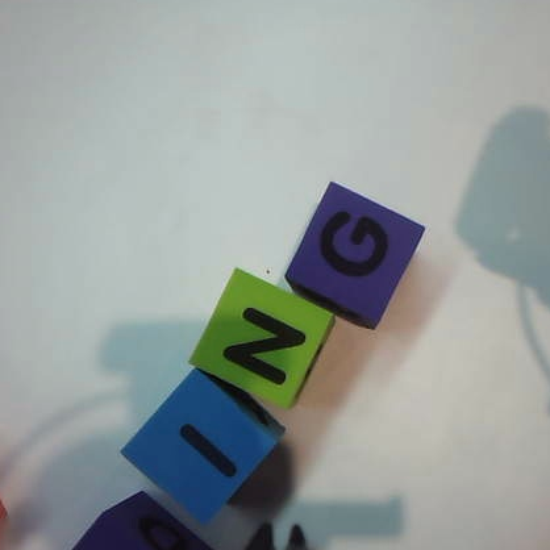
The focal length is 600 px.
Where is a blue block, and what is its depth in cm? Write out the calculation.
Position in the image: (211, 433)
Opposite edges: (162, 404), (245, 477)
Apparent size = √((245 − 162)² + (477 − 404)²) = 111 px
True size ≈ 5.0 cm
Depth = focal length × true size ÷ apparent size = 600 × 5.0 ÷ 111 = 27.0 cm
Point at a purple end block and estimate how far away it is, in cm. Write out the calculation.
Position in the image: (354, 254)
Opposite edges: (306, 233), (399, 279)
Apparent size = √((399 − 306)² + (279 − 233)²) = 104 px
True size ≈ 4.8 cm
Depth = focal length × true size ÷ apparent size = 600 × 4.8 ÷ 104 = 27.7 cm
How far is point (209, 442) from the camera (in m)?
0.27
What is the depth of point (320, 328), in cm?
27.2
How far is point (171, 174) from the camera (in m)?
0.33
